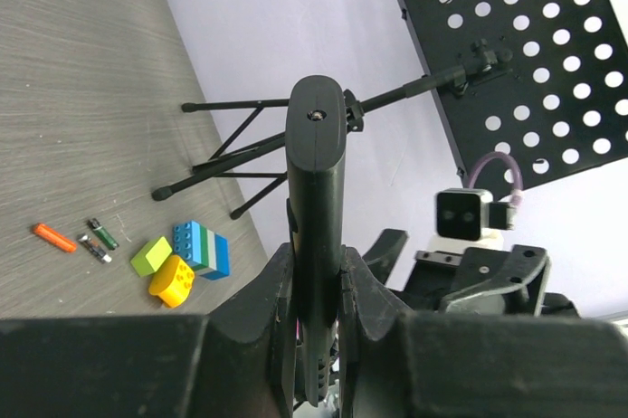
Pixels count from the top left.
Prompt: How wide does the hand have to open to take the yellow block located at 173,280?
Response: 5 centimetres

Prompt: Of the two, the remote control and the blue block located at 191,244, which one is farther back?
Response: the blue block

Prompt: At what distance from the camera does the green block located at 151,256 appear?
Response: 48 centimetres

